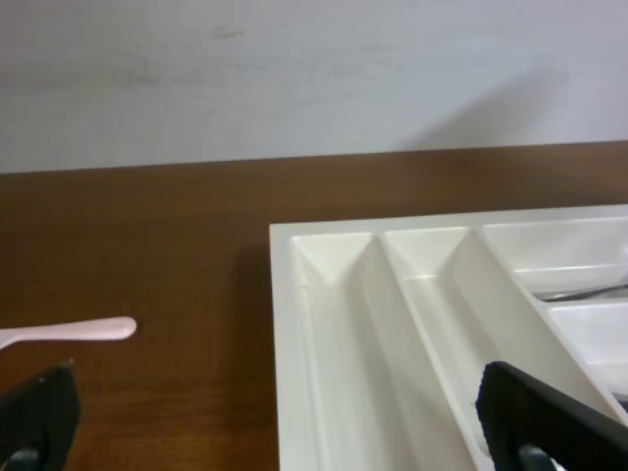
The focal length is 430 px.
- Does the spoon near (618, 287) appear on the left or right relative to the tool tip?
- Right
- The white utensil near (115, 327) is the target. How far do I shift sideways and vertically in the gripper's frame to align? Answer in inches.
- 5in left; 6in down
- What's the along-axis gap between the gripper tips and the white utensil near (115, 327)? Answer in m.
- 0.20m
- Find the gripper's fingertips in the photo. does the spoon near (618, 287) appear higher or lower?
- Higher
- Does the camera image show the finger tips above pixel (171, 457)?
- Yes
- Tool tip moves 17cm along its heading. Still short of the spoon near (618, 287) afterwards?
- Yes
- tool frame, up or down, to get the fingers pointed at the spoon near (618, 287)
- Down
